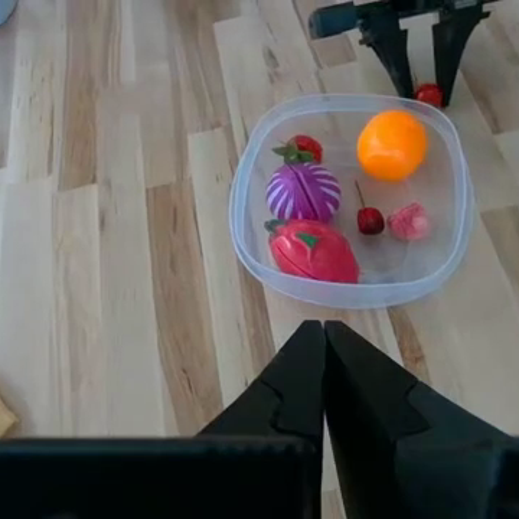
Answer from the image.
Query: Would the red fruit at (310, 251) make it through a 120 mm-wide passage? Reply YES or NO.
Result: YES
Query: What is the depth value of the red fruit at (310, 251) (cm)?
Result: 33.2 cm
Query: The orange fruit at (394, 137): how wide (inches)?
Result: 2.0 in
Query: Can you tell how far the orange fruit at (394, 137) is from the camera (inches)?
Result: 14.1 in
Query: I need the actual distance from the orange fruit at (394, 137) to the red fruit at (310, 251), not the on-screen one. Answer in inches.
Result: 4.4 in
